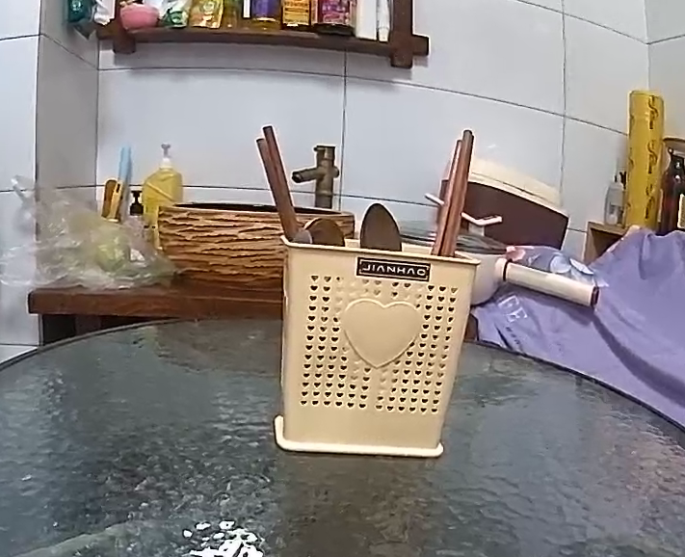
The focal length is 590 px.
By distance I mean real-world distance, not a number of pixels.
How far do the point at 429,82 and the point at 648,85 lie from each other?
0.690 m

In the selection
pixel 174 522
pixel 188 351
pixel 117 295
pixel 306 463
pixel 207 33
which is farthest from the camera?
pixel 207 33

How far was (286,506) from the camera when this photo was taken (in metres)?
0.359

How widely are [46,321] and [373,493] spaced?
0.835 meters

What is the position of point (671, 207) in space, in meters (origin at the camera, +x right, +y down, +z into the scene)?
(0.773, -0.201, 1.224)

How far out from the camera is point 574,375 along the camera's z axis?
30.25 inches

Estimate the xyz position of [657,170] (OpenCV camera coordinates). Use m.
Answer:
(0.804, -0.307, 1.334)

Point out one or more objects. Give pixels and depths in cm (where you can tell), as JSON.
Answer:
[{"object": "round glass table", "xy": [99, 491]}, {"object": "cream perforated utensil holder", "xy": [374, 347], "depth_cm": 43.2}]

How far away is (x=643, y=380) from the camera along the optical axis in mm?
912

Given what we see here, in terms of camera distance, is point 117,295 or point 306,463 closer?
point 306,463

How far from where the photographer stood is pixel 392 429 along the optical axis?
449 mm

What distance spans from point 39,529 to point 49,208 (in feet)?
2.711

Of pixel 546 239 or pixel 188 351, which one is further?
pixel 546 239

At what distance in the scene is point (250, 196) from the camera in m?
1.413

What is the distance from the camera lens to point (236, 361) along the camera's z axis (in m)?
0.647

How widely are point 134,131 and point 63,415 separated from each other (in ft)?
3.457

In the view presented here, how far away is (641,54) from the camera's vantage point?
148.8 centimetres

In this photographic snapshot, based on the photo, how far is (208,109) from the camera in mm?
1371
